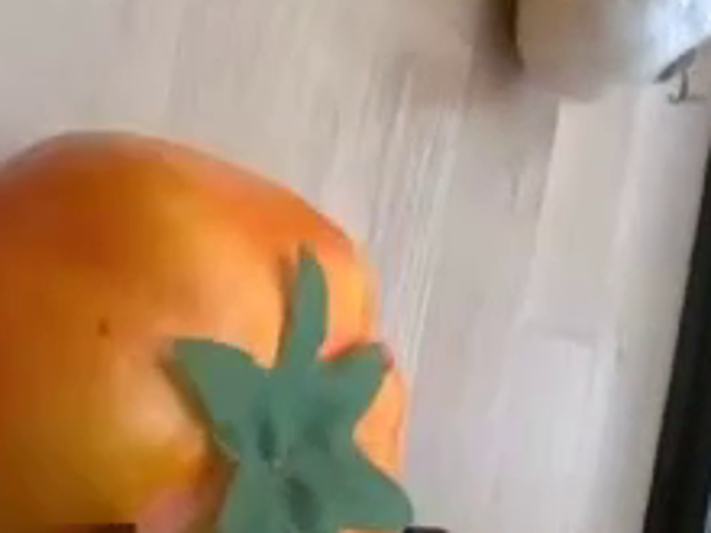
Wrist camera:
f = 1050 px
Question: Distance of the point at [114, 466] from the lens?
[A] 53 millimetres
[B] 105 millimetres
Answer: B

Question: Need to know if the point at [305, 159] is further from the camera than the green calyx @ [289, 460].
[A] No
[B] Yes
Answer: B

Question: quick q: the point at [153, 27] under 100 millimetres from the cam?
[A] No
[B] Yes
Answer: A

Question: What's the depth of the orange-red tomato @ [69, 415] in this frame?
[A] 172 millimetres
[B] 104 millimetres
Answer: B

